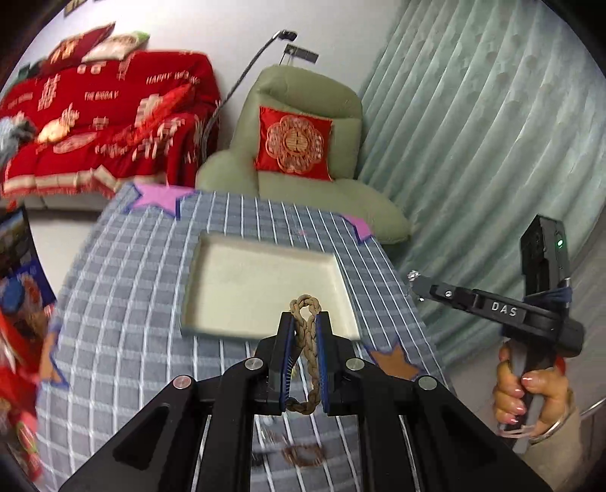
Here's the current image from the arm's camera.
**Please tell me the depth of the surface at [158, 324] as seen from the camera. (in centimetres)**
29.0 cm

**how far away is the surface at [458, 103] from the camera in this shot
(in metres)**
0.742 m

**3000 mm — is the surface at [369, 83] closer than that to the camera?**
yes

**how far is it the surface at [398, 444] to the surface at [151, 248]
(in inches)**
18.6 in

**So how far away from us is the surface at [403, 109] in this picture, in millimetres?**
1104 mm

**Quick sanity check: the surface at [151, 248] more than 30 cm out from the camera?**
yes

